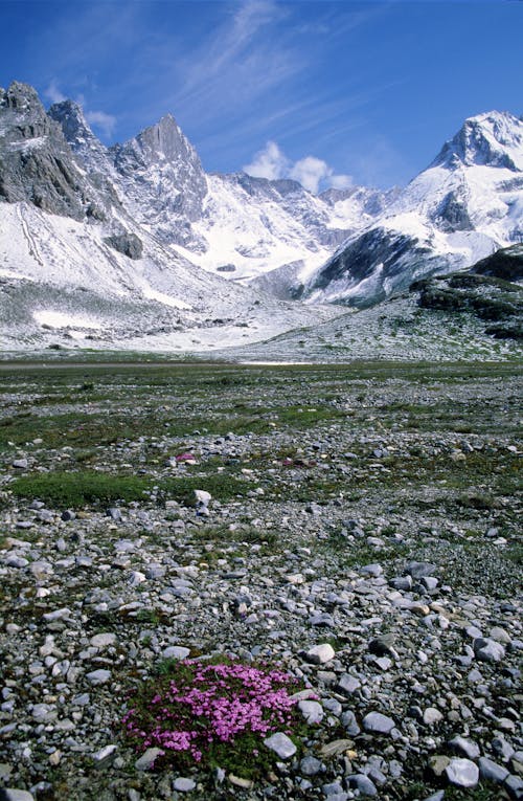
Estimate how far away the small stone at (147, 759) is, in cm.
523.4
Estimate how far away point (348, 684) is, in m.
6.35
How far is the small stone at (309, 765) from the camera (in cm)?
522.7
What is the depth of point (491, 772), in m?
5.15
